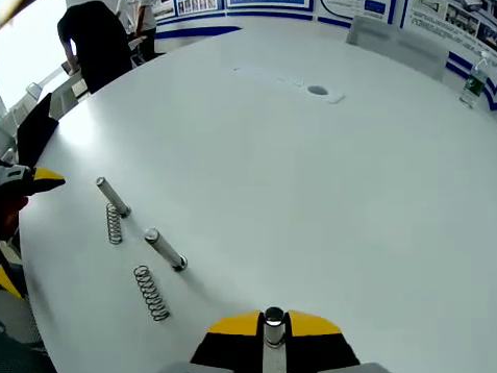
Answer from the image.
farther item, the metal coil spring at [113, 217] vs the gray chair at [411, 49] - The gray chair.
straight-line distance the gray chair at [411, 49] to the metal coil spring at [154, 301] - 101.2 cm.
